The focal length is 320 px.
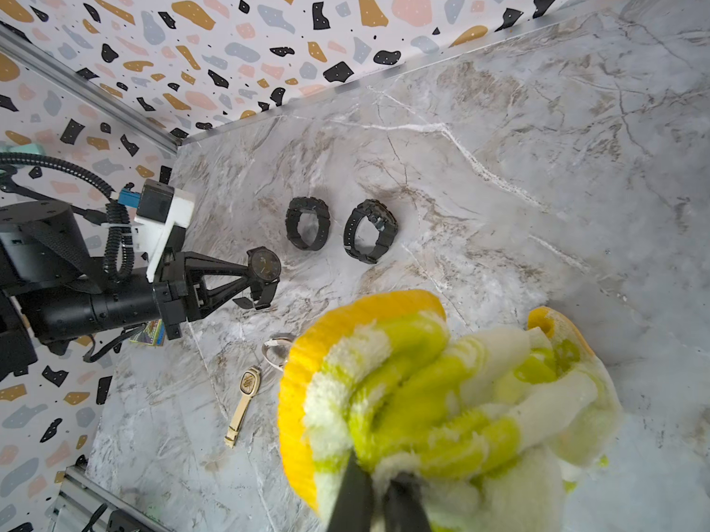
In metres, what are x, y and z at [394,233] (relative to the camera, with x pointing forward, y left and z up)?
(0.430, -0.056, 0.041)

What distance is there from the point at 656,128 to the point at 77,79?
1.02 meters

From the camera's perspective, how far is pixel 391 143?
1.622ft

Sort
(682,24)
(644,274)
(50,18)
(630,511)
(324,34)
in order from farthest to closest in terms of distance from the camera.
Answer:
(50,18) → (324,34) → (682,24) → (644,274) → (630,511)

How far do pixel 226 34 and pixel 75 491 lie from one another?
33.84 inches

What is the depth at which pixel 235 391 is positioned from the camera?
520 millimetres

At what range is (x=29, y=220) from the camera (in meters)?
0.28

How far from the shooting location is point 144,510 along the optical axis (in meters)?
0.56

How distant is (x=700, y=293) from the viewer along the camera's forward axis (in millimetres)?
261

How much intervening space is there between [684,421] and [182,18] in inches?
32.29

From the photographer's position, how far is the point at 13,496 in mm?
648

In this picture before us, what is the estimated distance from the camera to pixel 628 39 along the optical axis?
353 mm

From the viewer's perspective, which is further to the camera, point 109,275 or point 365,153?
point 365,153

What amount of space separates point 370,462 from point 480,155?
0.42 meters

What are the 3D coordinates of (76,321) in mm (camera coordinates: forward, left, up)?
(326, 266, -50)

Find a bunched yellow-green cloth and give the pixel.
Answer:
(447, 397)

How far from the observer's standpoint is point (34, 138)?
26.98 inches

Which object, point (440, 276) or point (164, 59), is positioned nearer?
point (440, 276)
